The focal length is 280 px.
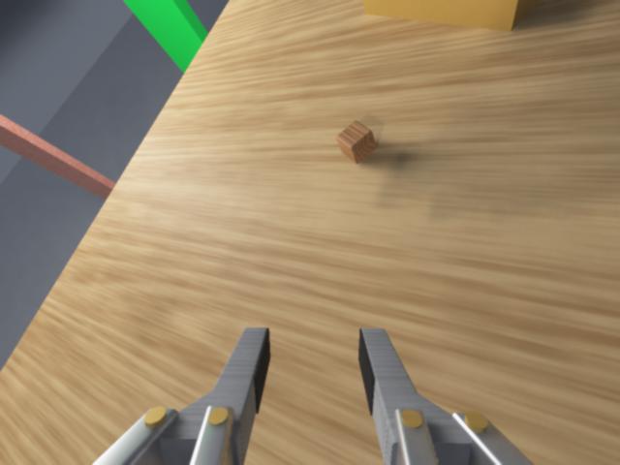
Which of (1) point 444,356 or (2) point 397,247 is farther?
(2) point 397,247

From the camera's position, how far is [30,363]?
0.31 m

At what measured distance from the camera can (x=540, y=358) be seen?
0.15 meters

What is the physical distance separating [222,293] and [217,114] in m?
0.26

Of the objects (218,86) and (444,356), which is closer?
(444,356)

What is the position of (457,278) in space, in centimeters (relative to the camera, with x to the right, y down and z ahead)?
(9.7, 3.0, 18.2)

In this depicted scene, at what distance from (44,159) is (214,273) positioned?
1749 mm

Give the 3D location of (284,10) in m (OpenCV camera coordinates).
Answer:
(-0.040, -0.350, 0.436)

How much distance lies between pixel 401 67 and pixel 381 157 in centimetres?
11.4

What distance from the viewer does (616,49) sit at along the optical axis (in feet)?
0.68

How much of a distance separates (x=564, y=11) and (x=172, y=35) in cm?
197.3

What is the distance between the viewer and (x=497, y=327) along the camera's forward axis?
0.16 m

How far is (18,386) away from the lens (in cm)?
29.8

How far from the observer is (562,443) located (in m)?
0.13

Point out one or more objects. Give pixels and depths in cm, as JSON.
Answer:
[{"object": "cube", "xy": [356, 141], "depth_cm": 23.4}]

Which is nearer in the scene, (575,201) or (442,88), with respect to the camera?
(575,201)

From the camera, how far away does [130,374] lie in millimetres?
249

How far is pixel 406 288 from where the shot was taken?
0.629ft
